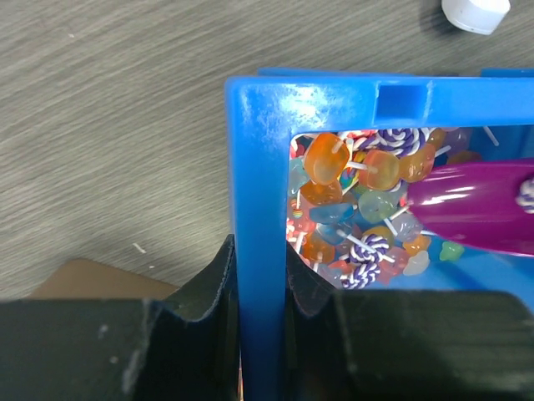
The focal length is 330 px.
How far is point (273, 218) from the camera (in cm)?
8.6
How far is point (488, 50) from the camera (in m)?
0.215
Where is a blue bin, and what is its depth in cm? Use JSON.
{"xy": [275, 106], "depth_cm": 7.5}
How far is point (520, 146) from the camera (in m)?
0.222
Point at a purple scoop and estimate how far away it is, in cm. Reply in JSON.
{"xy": [464, 202], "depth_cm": 20.3}
